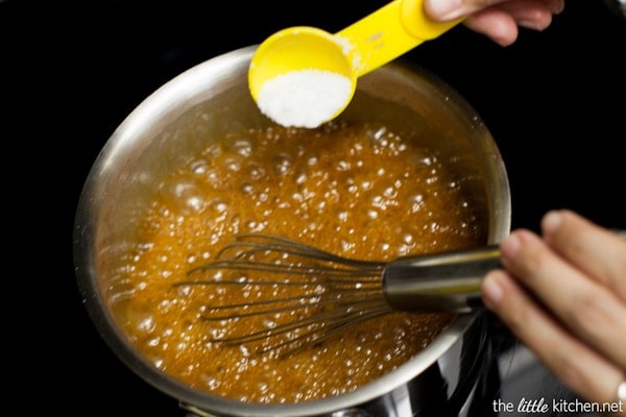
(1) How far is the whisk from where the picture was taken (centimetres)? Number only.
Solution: 52.0
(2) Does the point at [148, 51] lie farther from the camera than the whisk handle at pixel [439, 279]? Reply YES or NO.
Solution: YES
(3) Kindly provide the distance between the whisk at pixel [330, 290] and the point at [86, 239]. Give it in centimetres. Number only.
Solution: 11.2
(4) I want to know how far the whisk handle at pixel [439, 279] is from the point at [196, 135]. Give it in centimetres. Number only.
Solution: 18.5
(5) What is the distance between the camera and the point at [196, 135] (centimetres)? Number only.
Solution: 57.1
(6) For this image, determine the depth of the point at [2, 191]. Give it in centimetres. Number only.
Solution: 62.5
